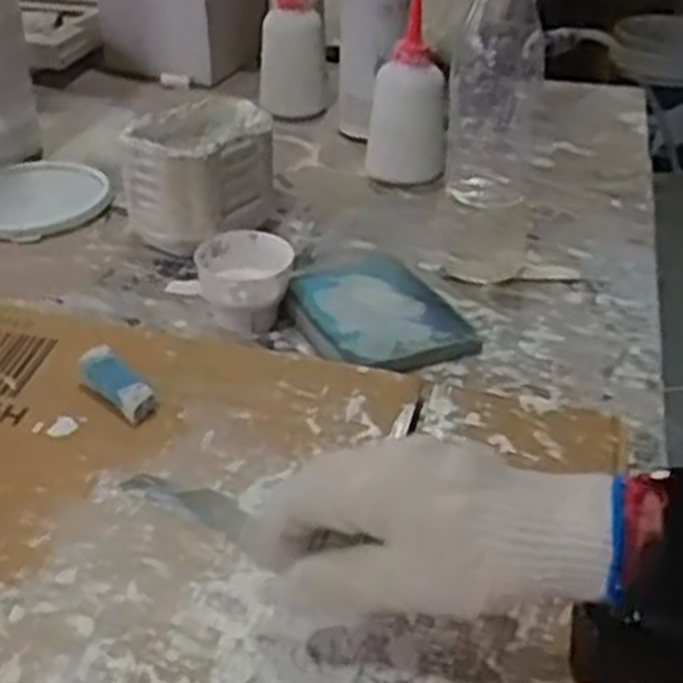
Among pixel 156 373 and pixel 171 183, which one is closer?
pixel 156 373

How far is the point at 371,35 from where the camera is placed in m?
0.880

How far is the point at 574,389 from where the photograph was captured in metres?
0.630

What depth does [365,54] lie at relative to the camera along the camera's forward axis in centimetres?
89.6

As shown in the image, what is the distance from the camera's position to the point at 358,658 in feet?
1.449

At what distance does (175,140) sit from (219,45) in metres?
0.289

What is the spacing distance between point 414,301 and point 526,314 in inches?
3.17

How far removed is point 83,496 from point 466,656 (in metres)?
0.215

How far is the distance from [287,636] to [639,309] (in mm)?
379

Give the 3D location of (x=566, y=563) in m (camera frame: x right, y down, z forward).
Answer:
(0.084, 0.083, 0.374)

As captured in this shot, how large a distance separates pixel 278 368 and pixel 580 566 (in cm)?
27.5

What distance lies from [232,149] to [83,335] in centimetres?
18.5

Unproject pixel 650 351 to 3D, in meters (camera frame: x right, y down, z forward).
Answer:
(0.200, 0.007, 0.663)

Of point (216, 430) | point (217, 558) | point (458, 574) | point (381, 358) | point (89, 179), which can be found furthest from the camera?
point (89, 179)

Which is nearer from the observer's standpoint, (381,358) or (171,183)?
(381,358)

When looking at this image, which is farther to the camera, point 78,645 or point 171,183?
point 171,183

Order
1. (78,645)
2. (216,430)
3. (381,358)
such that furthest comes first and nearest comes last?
(381,358)
(216,430)
(78,645)

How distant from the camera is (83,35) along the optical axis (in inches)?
42.10

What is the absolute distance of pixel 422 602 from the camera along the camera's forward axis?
15.26 inches

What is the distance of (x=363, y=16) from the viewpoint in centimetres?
86.8

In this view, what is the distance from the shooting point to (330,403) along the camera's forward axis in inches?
22.93

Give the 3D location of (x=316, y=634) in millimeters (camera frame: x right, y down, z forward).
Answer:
(-11, 132, 447)

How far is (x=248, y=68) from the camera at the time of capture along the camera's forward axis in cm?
103.5
